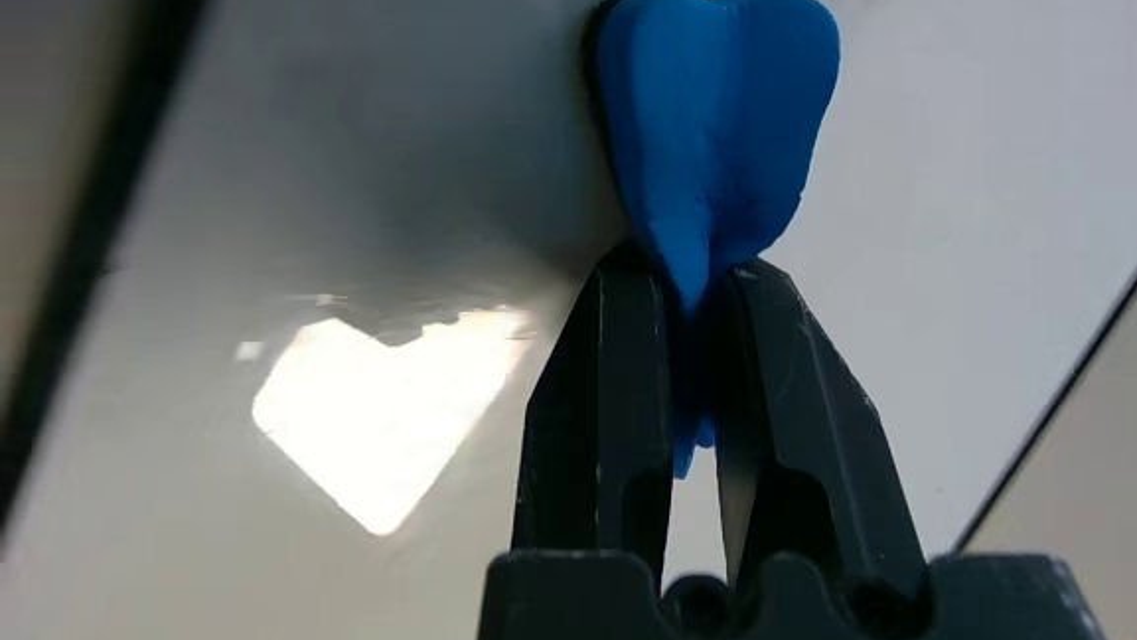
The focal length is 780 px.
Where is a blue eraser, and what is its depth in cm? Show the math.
Location: (721, 97)
Endpoints: (608, 158), (813, 144)
Size in pixels = sqrt((813 - 608)^2 + (158 - 144)^2) = 205 px
Physical size ≈ 3.0 cm
Depth = focal length * physical size / size in pixels = 780 * 3.0 / 205 = 11.4 cm
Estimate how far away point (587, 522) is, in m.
0.075
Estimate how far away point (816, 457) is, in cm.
8.1
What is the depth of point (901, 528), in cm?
7.5
